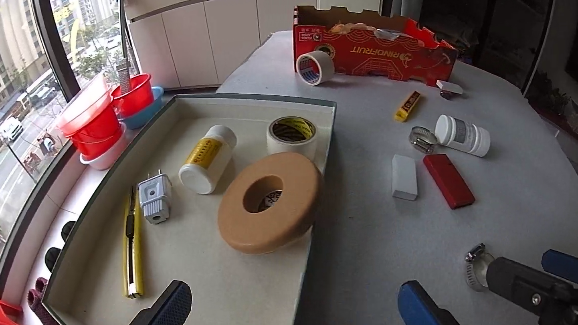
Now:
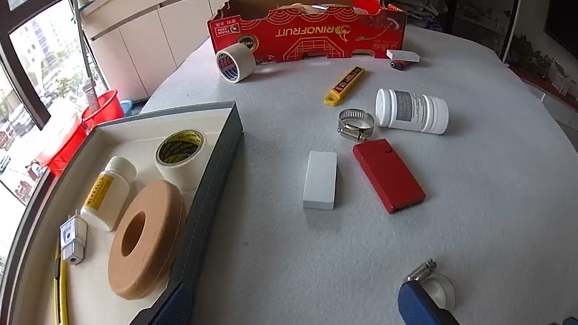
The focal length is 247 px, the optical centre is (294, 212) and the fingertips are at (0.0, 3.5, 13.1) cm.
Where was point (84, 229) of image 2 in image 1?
[170, 190]
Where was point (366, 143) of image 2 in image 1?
[433, 155]
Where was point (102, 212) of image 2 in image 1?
[209, 173]
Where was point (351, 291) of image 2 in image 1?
[431, 261]
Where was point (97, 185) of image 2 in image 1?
[204, 147]
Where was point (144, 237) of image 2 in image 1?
[287, 195]
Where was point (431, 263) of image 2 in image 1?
[482, 245]
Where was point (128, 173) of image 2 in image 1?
[231, 143]
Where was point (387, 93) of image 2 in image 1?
[449, 119]
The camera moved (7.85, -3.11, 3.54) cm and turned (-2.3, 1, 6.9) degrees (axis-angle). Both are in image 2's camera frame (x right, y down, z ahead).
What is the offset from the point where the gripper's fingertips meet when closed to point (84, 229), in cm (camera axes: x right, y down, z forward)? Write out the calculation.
Match in image 1: (170, 190)
Lens distortion: too large to triangulate
Estimated depth ≈ 17.2 cm
Right of the camera ≈ -20.1 cm
Down from the camera ≈ 1.6 cm
Offset = (right, down, depth) - fingertips = (-20.1, 1.6, 17.2) - (0.0, 3.5, 13.1) = (-20.1, -1.9, 4.1) cm
Between the fingers? no
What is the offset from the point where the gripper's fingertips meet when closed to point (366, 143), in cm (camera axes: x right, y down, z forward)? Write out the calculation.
Match in image 1: (433, 155)
Lens distortion: too large to triangulate
Estimated depth ≈ 20.1 cm
Right of the camera ≈ 6.2 cm
Down from the camera ≈ -6.0 cm
Offset = (right, down, depth) - fingertips = (6.2, -6.0, 20.1) - (0.0, 3.5, 13.1) = (6.2, -9.5, 7.0) cm
Between the fingers? no
